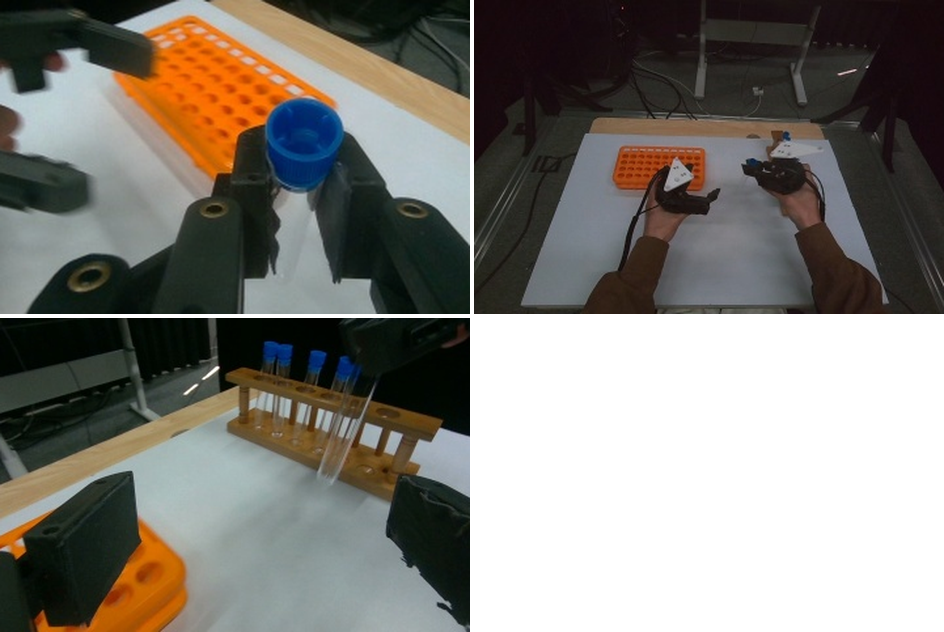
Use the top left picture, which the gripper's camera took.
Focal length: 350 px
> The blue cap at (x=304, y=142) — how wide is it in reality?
1.8 cm.
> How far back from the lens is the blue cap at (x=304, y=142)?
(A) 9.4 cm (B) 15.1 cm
(A)
